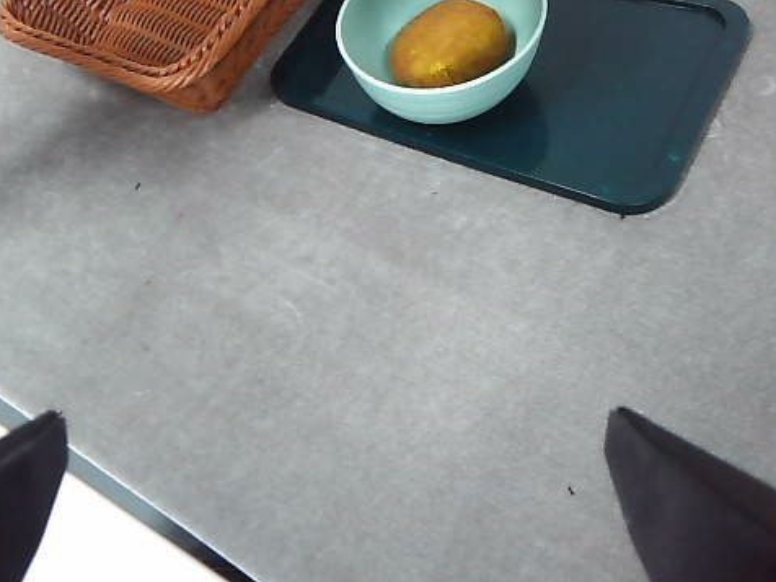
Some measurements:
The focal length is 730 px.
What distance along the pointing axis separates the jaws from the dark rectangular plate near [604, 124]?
32.0 centimetres
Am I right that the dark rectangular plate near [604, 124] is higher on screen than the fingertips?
yes
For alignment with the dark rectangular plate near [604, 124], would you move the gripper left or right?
right
